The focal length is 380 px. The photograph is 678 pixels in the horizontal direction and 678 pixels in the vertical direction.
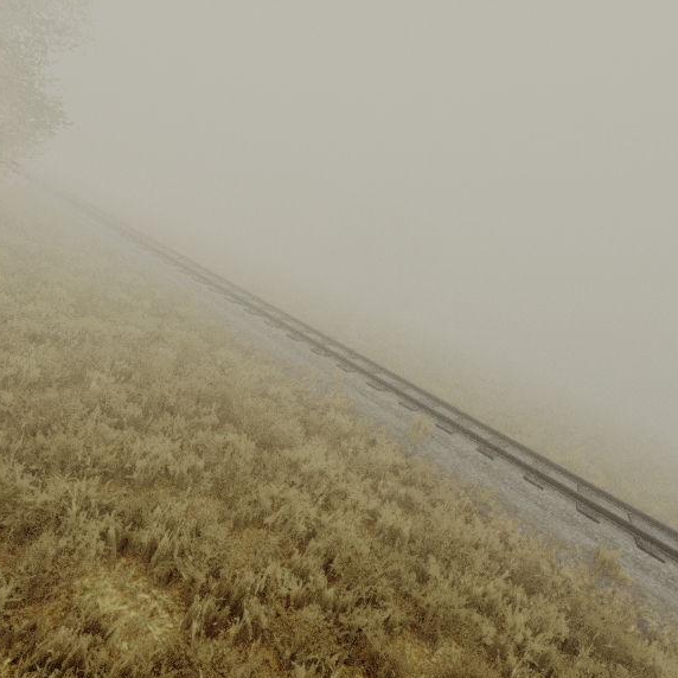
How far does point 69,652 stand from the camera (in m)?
2.47

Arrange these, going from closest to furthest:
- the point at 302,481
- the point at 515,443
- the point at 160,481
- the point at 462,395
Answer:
the point at 160,481 → the point at 302,481 → the point at 515,443 → the point at 462,395

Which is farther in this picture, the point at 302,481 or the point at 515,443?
the point at 515,443

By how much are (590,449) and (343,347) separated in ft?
37.5

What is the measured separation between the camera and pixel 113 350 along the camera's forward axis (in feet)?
22.1

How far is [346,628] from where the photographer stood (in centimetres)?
355

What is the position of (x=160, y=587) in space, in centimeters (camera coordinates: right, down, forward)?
(-158, 221, 335)

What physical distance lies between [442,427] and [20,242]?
12051 millimetres

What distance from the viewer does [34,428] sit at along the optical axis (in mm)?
4278

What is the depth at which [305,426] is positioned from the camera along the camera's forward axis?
767 centimetres

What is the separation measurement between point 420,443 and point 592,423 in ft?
77.5

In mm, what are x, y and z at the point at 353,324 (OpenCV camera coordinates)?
(943, -881, 23396)

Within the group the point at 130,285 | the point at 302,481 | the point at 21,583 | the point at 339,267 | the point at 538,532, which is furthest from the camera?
the point at 339,267

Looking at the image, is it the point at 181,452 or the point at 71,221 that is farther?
the point at 71,221

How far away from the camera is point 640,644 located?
4.33 metres

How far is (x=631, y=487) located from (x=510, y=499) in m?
7.93

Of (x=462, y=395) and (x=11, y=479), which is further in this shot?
(x=462, y=395)

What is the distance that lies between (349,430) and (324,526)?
117 inches

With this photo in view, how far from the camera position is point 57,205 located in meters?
20.3
